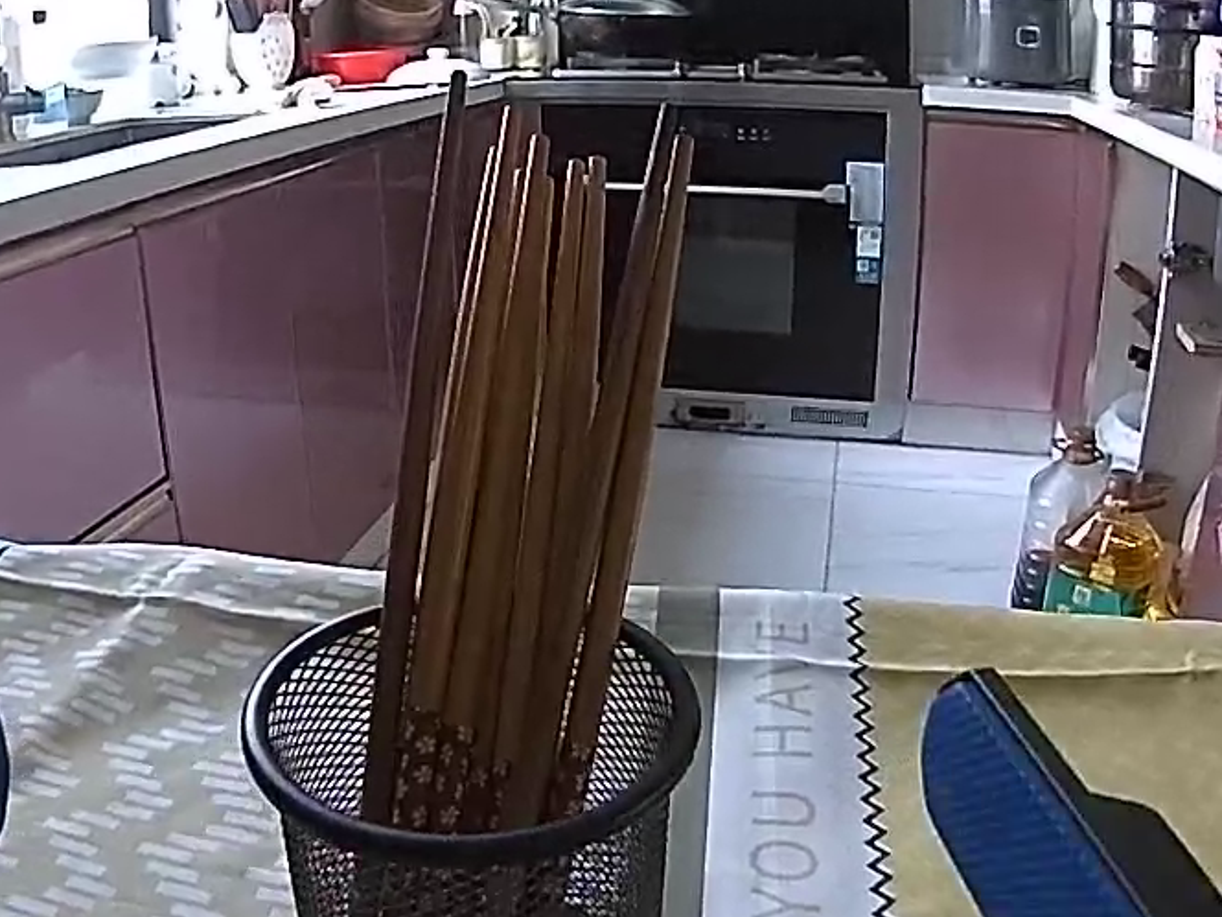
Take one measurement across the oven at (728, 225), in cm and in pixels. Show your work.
True span ≈ 77.3 cm
Opposite edges: (723, 430), (733, 80)
Span in the image = √((733 - 723)² + (430 - 80)²) = 350 px
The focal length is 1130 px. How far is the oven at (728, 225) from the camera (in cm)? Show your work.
Depth = focal length × true span / span in the image = 1130 × 77.3 / 350 = 249.6 cm
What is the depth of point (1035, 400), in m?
2.258
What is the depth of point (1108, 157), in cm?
184.1
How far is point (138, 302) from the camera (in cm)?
122.5
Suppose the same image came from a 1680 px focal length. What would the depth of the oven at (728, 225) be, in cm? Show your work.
Depth = focal length × true span / span in the image = 1680 × 77.3 / 350 = 371.0 cm
